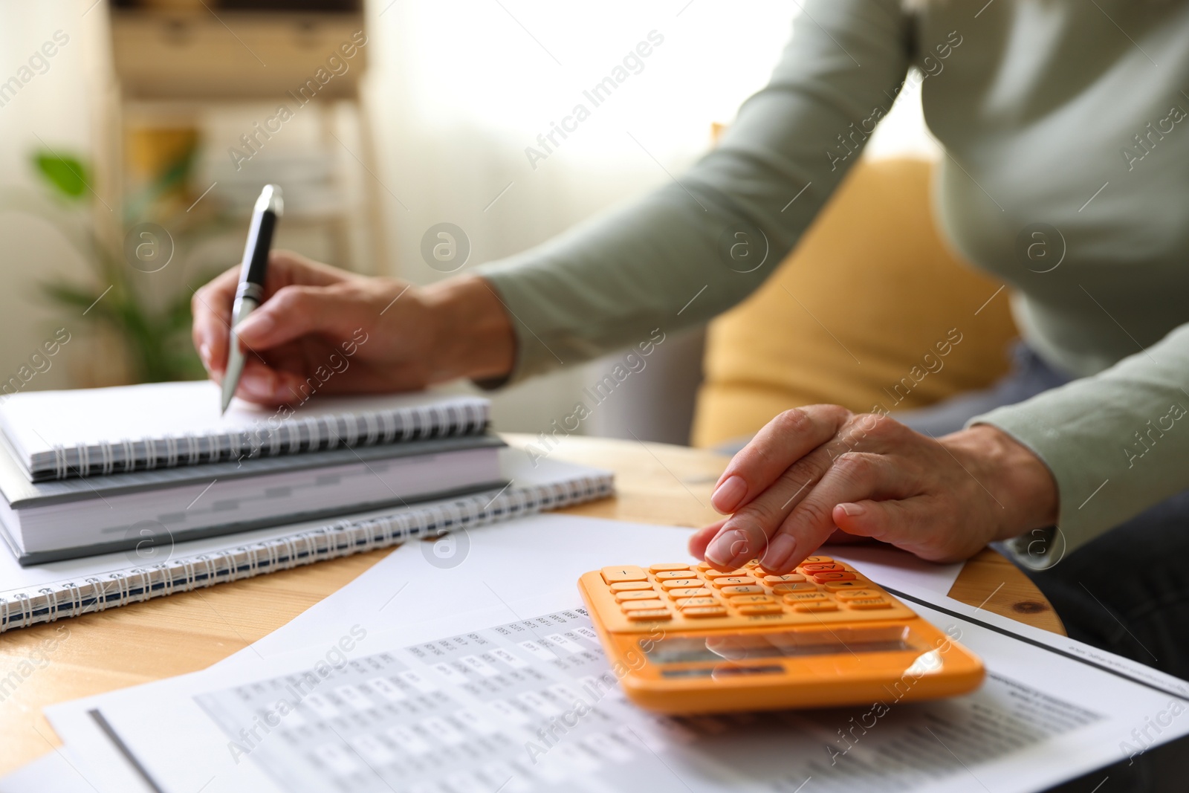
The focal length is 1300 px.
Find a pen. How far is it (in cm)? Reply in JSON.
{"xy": [253, 279], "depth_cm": 62.3}
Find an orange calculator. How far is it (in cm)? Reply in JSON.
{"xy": [767, 638], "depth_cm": 42.7}
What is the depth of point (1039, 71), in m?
0.725
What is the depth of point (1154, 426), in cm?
55.3
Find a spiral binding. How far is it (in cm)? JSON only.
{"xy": [267, 440], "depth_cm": 55.3}
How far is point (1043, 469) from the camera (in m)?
0.533
